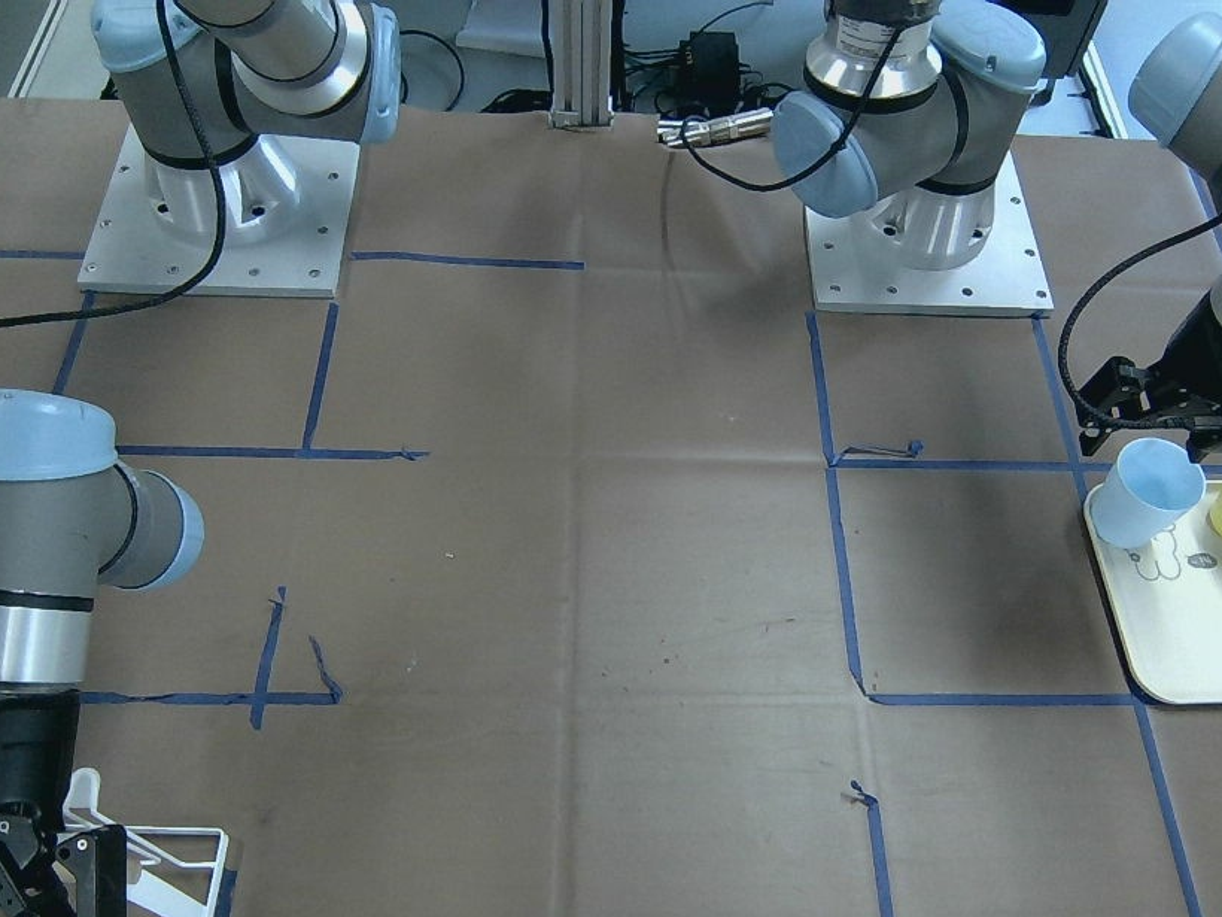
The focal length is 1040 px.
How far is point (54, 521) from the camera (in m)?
0.54
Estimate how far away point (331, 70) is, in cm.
86.8
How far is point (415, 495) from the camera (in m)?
0.94
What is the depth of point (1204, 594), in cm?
93.1
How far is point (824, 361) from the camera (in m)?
1.04
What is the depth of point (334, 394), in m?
0.99
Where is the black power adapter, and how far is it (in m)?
(708, 58), 2.271 m
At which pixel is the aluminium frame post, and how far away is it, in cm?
(580, 30), 109.0 cm
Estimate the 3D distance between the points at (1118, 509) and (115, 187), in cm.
105.6
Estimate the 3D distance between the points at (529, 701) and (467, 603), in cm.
10.8
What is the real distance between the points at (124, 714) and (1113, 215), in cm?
111.6
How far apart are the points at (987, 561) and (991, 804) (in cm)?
22.4
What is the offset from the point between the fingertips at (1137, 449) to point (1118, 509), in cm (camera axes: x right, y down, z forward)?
0.3, 4.8, 4.2
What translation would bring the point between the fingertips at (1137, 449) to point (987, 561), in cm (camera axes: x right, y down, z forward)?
-10.0, 9.4, 7.9
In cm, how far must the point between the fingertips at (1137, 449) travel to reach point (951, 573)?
18.5
